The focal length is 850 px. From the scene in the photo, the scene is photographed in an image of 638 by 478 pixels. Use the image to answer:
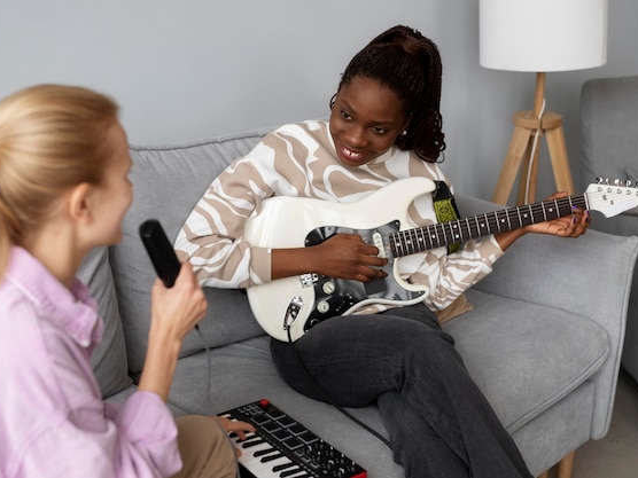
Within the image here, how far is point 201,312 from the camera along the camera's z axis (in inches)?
46.2

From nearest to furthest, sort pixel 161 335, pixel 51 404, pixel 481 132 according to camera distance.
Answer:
1. pixel 51 404
2. pixel 161 335
3. pixel 481 132

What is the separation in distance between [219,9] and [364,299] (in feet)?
2.96

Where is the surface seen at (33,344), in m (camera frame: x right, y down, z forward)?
(-0.31, 0.12, 0.94)

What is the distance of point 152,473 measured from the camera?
3.40ft

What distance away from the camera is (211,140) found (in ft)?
6.63

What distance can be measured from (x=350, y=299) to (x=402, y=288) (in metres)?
0.12

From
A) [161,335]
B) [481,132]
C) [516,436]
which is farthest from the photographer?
[481,132]

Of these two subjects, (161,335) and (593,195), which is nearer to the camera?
(161,335)

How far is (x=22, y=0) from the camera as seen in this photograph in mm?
1895

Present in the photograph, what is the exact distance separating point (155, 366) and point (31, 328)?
0.68 ft

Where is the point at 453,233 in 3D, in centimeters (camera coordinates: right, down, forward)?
(30, -1, 192)

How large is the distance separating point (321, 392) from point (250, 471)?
0.32m

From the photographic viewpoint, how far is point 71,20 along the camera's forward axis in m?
1.97

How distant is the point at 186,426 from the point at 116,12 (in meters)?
1.12

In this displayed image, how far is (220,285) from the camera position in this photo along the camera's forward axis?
1.80m

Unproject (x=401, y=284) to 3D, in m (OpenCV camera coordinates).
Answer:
(0.18, 0.10, 1.88)

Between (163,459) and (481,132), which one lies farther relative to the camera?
(481,132)

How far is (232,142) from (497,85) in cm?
140

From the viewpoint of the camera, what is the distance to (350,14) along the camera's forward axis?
2556 millimetres

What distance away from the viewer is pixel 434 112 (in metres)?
2.00

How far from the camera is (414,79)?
186cm

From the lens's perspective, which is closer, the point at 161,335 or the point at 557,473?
the point at 161,335
